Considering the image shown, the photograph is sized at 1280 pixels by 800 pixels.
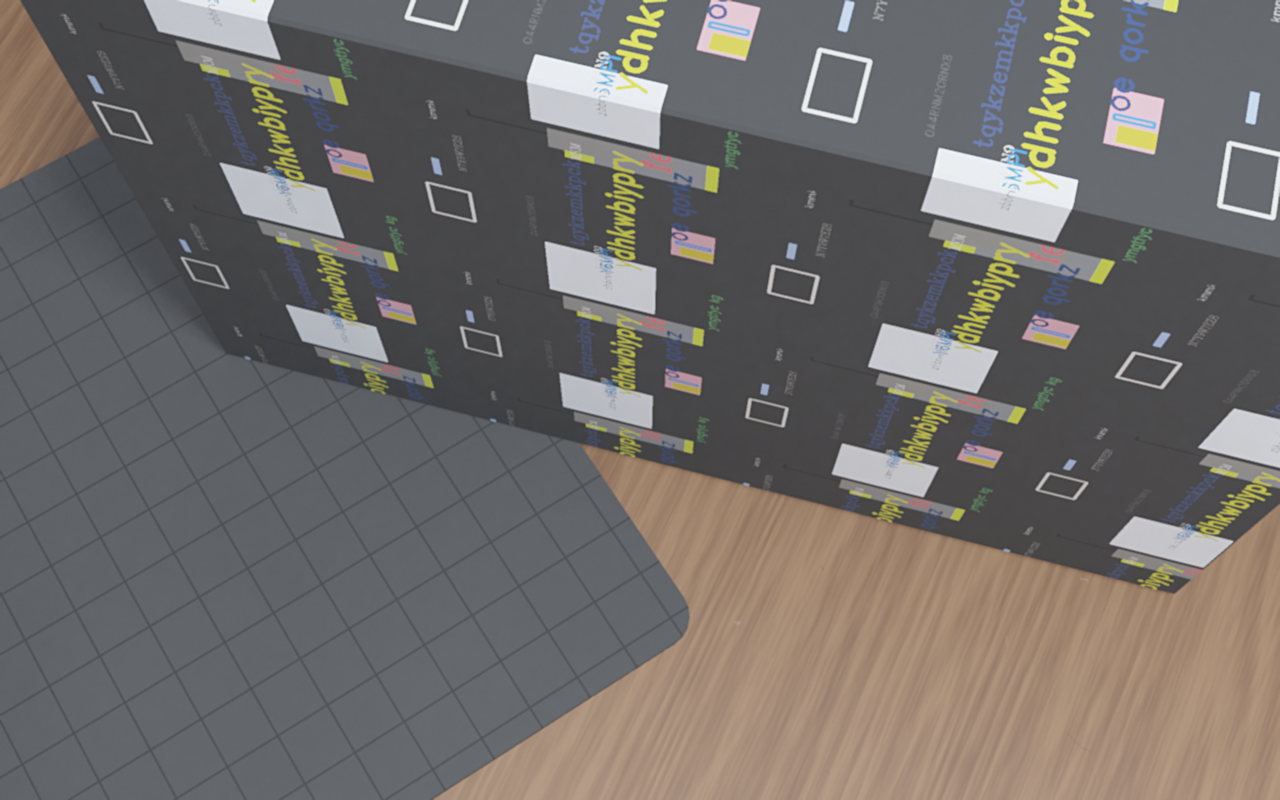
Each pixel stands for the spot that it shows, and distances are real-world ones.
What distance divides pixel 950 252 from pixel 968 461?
110mm

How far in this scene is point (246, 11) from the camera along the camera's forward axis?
1.046ft

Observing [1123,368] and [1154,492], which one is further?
[1154,492]

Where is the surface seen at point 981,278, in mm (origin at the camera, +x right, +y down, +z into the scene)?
(69, -25, 337)

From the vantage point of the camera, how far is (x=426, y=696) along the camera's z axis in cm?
46.9

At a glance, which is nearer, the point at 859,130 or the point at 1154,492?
the point at 859,130

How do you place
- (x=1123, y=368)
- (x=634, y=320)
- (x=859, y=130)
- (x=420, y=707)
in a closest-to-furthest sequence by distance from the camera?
1. (x=859, y=130)
2. (x=1123, y=368)
3. (x=634, y=320)
4. (x=420, y=707)

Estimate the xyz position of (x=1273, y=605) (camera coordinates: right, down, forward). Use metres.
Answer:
(0.183, 0.059, 0.481)

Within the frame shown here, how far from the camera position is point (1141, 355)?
0.350 m

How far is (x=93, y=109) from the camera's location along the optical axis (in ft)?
1.228

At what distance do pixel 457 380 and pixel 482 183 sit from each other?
0.410ft

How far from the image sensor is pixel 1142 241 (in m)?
0.308

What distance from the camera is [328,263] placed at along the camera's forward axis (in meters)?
0.420

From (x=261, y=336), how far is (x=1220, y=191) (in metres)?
0.281

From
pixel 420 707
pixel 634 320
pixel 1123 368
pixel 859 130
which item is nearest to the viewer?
pixel 859 130

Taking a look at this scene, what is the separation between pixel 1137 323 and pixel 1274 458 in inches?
2.61

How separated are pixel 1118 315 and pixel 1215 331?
0.019m

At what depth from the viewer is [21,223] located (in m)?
0.523

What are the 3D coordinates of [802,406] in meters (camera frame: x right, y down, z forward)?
(0.041, 0.002, 0.424)

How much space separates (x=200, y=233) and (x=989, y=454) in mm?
207

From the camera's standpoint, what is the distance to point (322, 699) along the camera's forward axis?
469mm

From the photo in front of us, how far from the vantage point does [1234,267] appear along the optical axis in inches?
12.13

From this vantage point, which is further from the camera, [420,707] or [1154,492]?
[420,707]
